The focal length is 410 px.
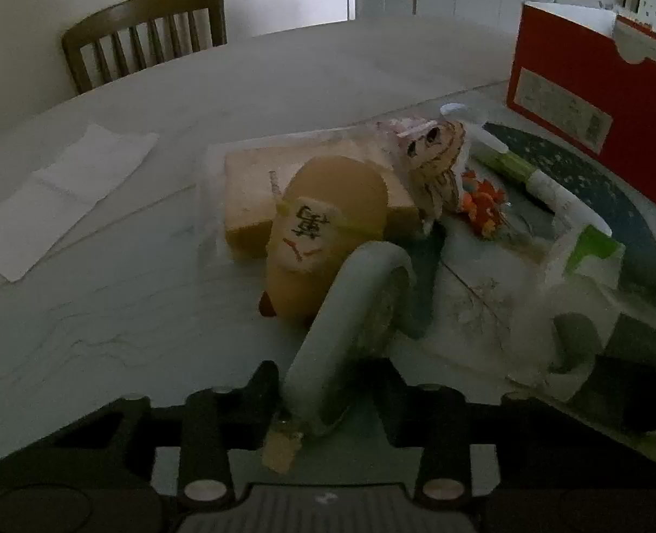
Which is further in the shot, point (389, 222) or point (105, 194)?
point (105, 194)

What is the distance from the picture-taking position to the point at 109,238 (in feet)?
0.73

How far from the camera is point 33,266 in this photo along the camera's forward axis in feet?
0.69

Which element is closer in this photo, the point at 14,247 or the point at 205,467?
the point at 205,467

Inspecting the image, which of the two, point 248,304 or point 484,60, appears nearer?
point 248,304

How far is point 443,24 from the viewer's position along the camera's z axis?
529 mm

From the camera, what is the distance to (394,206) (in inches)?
7.92

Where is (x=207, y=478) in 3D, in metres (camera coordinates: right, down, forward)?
(-0.021, 0.037, 0.061)

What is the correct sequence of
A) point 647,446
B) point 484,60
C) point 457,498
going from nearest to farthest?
point 457,498
point 647,446
point 484,60

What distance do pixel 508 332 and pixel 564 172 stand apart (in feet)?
0.55

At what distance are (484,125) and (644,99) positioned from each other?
5.59 inches

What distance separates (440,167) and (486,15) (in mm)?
2347

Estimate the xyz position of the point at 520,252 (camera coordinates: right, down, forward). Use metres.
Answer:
(0.108, -0.008, 0.209)

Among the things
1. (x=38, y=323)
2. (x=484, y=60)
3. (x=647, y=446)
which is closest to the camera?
(x=647, y=446)

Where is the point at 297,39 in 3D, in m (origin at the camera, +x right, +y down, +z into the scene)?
(-0.039, -0.292, 0.463)

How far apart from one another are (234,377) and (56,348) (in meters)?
0.10

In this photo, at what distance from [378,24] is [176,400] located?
565mm

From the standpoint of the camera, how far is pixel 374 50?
1.409ft

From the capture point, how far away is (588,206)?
0.24 m

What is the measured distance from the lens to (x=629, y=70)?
21.9 centimetres

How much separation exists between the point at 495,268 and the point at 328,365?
0.12 metres

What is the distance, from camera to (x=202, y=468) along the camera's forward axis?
64 mm

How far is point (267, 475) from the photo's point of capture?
5.30 inches
